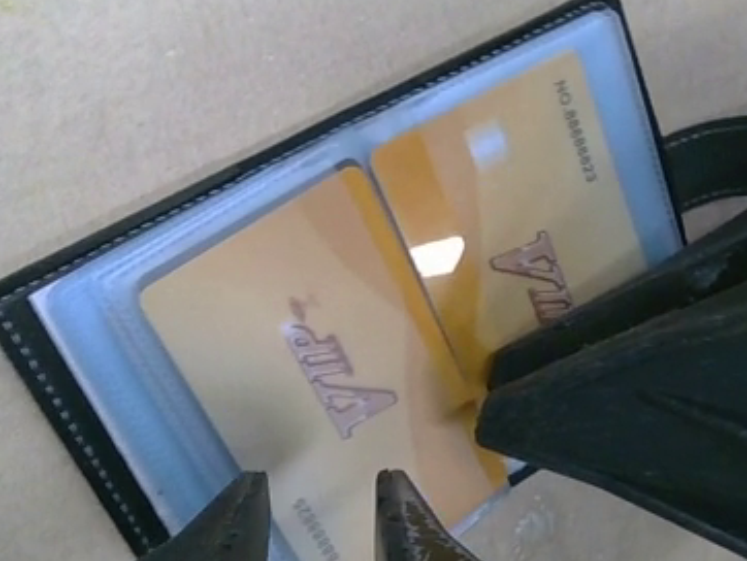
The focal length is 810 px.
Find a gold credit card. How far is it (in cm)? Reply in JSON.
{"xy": [298, 326], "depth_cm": 17.0}
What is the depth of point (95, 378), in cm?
16.0
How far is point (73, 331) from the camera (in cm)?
15.7
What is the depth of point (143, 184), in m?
0.163
